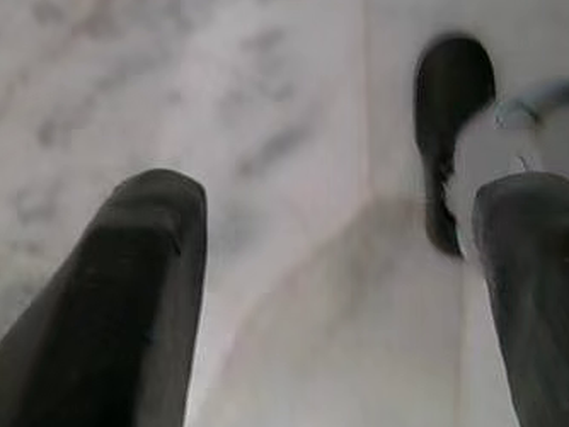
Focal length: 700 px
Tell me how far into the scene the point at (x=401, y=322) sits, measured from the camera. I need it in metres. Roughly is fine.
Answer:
0.64 metres.
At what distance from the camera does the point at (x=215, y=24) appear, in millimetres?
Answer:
622 millimetres.
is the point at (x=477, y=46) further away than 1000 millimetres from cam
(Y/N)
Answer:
N.
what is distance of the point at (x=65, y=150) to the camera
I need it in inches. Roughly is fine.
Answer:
26 inches.
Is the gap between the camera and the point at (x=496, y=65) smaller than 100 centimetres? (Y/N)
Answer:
Y.
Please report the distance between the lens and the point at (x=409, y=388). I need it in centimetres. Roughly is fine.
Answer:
65 centimetres.
